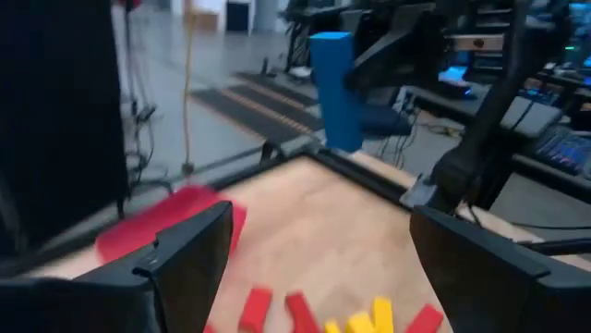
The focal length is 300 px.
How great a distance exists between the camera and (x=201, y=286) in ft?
0.27

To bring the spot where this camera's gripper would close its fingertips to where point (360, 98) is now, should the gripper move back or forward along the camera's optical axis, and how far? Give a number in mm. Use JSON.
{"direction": "forward", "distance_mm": 106}

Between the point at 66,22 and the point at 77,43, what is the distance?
3.08 inches

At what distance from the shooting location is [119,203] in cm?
161.0

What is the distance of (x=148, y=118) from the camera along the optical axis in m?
2.64

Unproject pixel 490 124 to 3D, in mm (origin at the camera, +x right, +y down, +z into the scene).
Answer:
(349, -82, 538)

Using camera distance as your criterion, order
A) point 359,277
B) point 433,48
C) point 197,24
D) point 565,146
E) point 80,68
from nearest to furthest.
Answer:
point 433,48 < point 359,277 < point 565,146 < point 80,68 < point 197,24

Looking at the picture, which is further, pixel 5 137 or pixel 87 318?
pixel 5 137

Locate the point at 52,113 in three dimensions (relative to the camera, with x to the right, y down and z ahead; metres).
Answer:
(-1.010, -0.230, 1.214)

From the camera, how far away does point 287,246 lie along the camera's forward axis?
525 millimetres

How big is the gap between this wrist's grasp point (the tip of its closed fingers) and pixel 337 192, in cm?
59.7

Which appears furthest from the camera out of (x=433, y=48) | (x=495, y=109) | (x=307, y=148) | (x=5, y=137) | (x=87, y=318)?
(x=5, y=137)

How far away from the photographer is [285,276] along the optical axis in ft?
1.54

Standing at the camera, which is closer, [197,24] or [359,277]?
[359,277]

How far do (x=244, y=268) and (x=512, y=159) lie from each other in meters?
0.94

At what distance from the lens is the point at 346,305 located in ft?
1.46

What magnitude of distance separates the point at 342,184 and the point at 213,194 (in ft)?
1.09

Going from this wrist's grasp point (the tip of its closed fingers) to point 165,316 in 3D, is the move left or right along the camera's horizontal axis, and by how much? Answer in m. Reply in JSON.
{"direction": "left", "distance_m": 0.039}

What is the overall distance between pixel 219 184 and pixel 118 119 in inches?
44.74

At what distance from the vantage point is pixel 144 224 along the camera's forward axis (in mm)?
454

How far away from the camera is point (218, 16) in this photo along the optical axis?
18.496ft

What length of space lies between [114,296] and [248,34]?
6.70 metres

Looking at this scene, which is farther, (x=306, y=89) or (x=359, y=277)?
(x=306, y=89)

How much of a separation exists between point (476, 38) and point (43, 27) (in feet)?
4.74

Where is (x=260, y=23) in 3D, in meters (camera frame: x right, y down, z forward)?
(-0.737, -2.883, 5.895)

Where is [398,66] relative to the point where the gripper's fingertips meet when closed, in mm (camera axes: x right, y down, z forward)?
(62, -93, 103)

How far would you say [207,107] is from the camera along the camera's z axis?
124.66 inches
